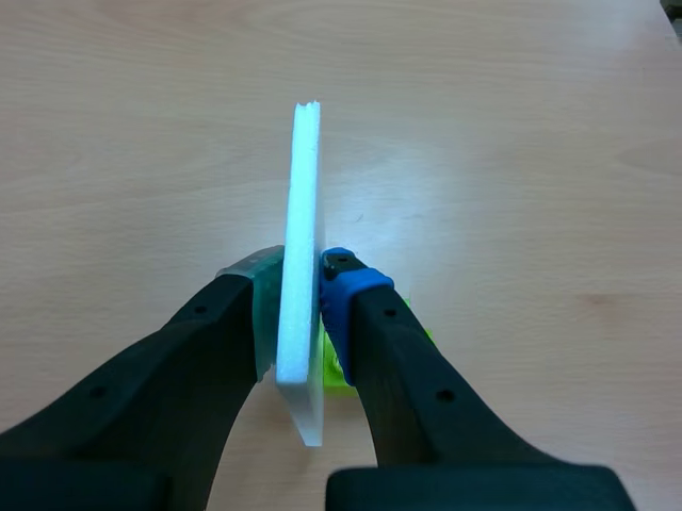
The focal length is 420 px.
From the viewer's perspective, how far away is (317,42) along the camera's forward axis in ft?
0.843

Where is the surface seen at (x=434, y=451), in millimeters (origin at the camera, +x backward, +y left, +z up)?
(-54, -11, -26)

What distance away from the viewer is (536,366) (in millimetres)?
196

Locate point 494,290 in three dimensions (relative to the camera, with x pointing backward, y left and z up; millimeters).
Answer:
(-208, -74, -18)

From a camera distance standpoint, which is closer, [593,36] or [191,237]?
[191,237]

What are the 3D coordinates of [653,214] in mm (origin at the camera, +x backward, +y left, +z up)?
(-246, -183, 23)

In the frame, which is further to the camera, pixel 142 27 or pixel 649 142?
pixel 649 142

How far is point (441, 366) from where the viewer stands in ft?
0.232

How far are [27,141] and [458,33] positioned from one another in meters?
0.263

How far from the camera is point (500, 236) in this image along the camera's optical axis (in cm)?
22.2

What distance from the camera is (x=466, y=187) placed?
0.231 metres

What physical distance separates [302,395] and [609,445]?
17.3cm

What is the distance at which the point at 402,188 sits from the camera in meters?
0.224

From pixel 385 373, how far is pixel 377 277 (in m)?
0.029

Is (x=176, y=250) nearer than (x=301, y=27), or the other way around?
(x=176, y=250)

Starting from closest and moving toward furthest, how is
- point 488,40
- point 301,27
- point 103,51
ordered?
point 103,51 < point 301,27 < point 488,40

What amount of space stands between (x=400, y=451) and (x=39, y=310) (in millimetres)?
169

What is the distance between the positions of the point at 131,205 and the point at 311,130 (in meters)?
0.131

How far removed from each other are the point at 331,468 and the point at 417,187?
14.3 centimetres

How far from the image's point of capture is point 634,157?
263 mm

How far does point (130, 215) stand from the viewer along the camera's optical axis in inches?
7.58

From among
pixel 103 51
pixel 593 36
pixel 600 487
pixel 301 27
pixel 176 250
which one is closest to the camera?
pixel 600 487

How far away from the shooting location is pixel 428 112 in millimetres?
249
